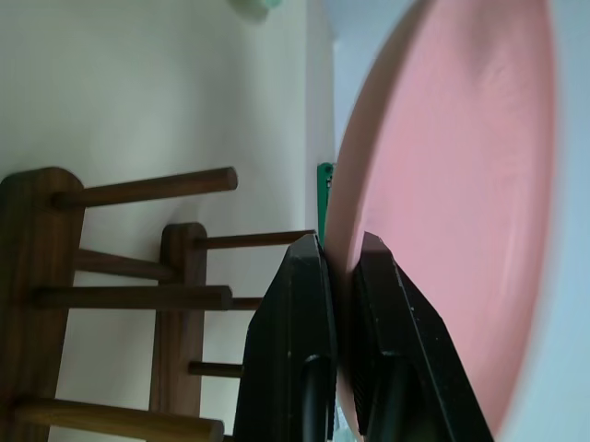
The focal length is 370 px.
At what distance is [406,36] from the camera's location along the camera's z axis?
78 millimetres

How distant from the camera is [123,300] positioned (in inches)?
4.82

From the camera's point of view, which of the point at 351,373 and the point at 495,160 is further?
the point at 495,160

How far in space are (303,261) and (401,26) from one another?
0.058 metres

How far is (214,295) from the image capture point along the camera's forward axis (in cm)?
11.8

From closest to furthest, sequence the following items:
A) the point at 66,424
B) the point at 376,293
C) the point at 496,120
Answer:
the point at 376,293 → the point at 66,424 → the point at 496,120

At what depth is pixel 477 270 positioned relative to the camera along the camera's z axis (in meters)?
0.188

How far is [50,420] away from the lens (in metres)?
0.119

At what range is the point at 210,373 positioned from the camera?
19.8 centimetres

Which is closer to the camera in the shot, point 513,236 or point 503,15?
point 503,15

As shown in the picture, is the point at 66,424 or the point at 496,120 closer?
the point at 66,424

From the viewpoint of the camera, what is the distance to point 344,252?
7.3 centimetres

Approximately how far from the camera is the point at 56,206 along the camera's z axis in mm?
136

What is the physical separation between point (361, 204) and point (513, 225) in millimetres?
173

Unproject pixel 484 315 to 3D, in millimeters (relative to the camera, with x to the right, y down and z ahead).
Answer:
(104, 51, 193)

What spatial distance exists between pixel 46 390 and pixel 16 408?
11mm

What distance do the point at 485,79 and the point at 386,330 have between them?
14.1cm

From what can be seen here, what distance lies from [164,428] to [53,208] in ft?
0.293

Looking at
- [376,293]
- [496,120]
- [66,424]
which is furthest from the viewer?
[496,120]

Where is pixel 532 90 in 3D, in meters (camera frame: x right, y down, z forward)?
(0.118, -0.064, 0.176)

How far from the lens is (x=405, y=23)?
0.269 ft

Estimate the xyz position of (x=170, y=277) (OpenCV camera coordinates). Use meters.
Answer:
(-0.067, 0.032, 0.204)

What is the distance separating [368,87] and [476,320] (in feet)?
0.520
